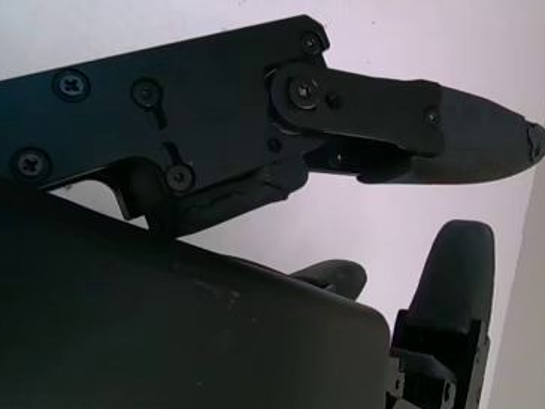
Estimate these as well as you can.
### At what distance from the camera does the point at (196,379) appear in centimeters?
6.9 centimetres.

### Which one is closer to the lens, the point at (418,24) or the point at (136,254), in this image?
The point at (136,254).

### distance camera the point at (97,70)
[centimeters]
7.6 centimetres.

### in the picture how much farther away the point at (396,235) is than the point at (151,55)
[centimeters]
31.8 centimetres.

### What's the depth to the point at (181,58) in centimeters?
8.1 centimetres.

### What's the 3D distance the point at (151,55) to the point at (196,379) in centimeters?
4.1 centimetres.

